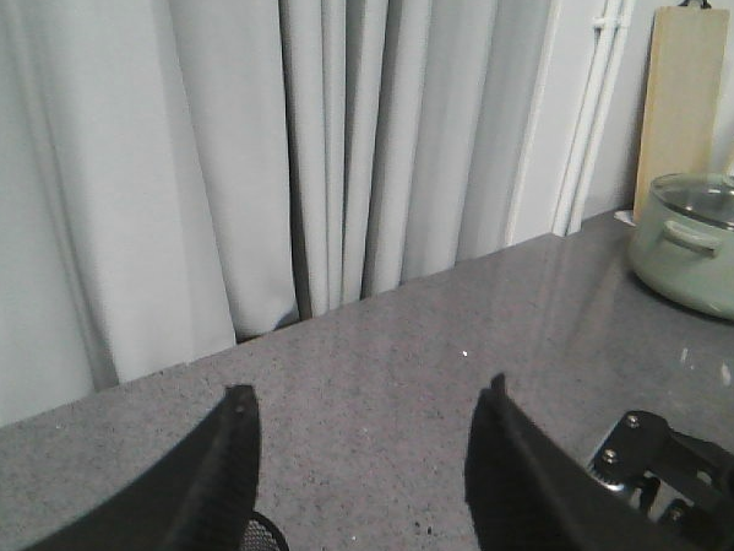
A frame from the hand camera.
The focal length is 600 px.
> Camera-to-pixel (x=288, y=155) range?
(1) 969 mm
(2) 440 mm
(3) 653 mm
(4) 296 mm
(3)
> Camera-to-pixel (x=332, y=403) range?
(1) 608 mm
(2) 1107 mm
(1)
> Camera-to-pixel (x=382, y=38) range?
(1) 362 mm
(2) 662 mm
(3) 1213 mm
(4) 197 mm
(2)
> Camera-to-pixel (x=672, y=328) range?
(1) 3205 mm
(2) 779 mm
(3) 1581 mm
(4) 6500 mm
(2)
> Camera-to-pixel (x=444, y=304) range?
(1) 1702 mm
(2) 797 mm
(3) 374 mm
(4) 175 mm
(2)
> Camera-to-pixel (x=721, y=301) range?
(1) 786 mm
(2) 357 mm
(1)
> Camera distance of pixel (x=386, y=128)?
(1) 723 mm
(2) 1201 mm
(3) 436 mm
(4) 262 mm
(1)
